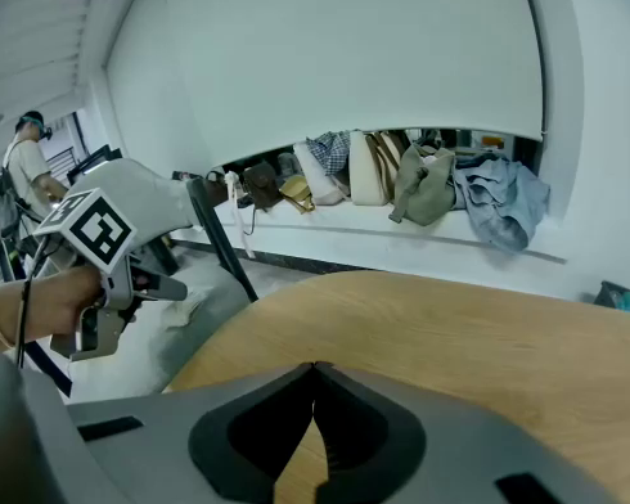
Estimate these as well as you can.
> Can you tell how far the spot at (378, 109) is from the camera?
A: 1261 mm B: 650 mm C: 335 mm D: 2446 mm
B
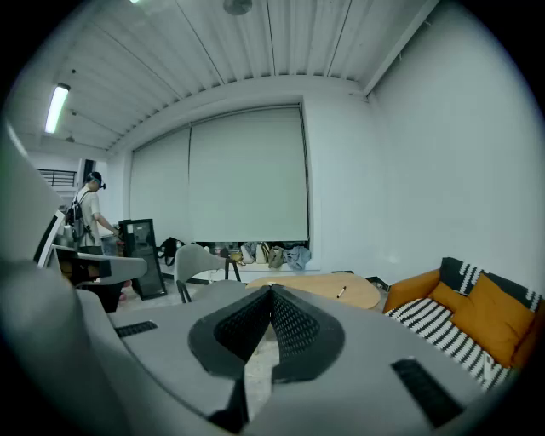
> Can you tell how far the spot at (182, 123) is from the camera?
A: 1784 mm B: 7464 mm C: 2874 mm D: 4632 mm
A
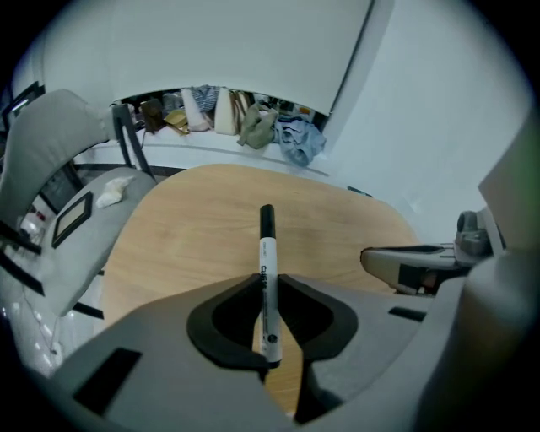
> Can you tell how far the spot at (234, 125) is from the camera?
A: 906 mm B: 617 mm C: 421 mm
B
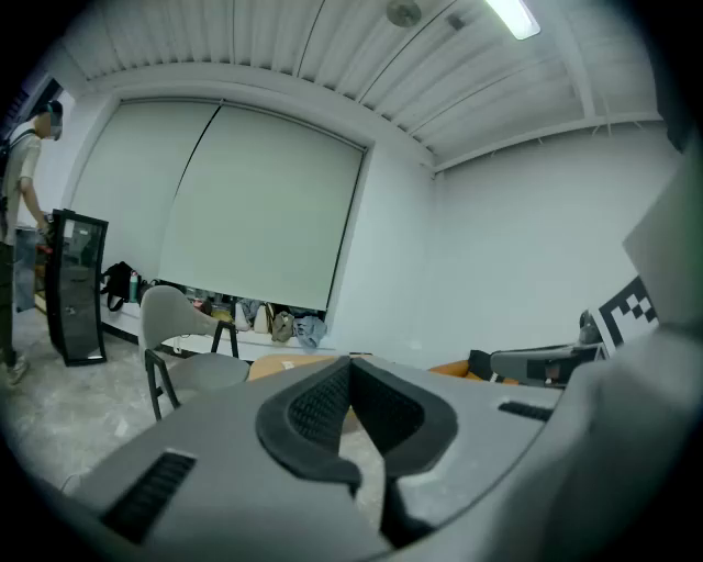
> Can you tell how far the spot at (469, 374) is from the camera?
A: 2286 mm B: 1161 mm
B
